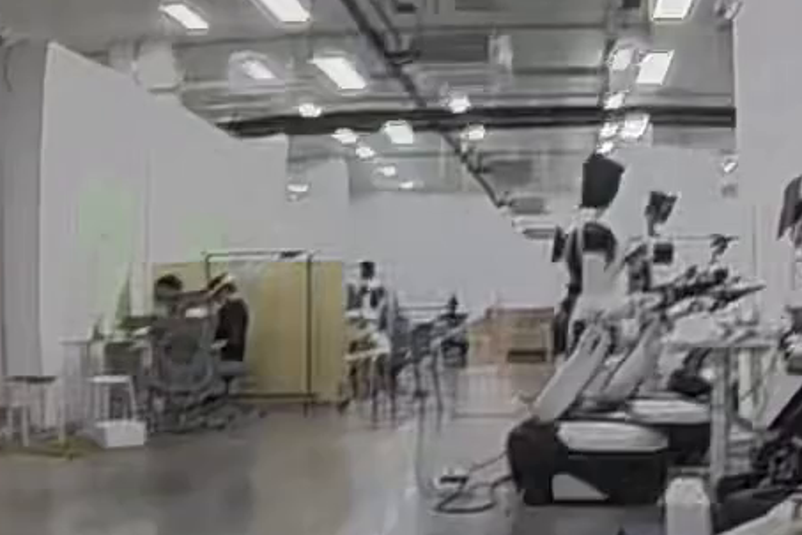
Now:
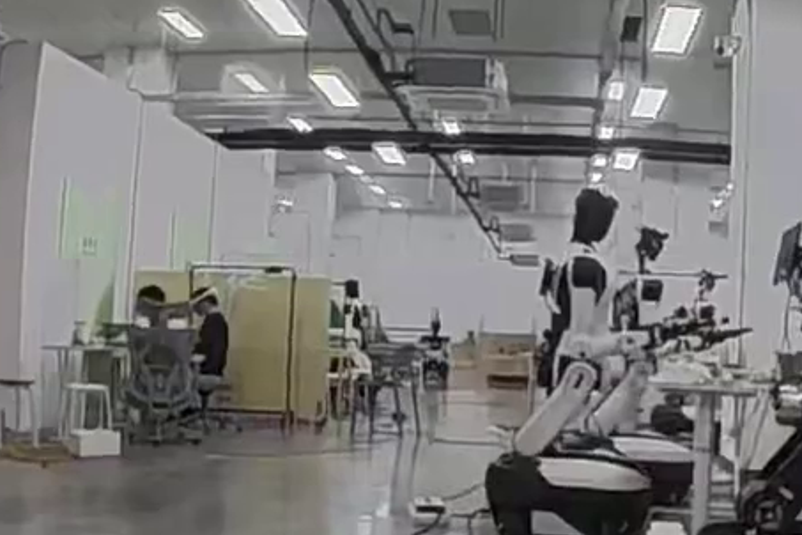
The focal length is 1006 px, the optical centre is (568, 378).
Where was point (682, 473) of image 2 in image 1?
[700, 433]
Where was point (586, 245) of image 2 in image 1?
[595, 210]
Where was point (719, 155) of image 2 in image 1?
[725, 117]
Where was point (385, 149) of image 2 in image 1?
[394, 129]
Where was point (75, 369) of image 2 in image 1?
[97, 362]
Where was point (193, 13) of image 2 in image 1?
[196, 4]
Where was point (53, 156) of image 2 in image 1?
[65, 154]
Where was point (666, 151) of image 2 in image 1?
[673, 116]
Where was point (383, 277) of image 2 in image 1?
[398, 256]
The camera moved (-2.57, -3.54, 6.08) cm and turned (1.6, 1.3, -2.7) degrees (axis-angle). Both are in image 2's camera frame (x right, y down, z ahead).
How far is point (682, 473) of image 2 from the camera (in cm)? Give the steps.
In image 1: (700, 433)
Lens distortion: small
Corrected for the turn = (700, 433) rotated by (-1.6, -1.3, 2.7) degrees = (674, 467)
Parallax in x = 674 − 682 = -8 px, too small to triangulate
Depth by eye ≈ 525.3 cm
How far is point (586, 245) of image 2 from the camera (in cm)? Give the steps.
In image 1: (595, 210)
Lens distortion: small
Corrected for the turn = (595, 210) rotated by (-1.6, -1.3, 2.7) degrees = (579, 240)
Parallax in x = 579 − 586 = -7 px, too small to triangulate
Depth by eye ≈ 458.8 cm
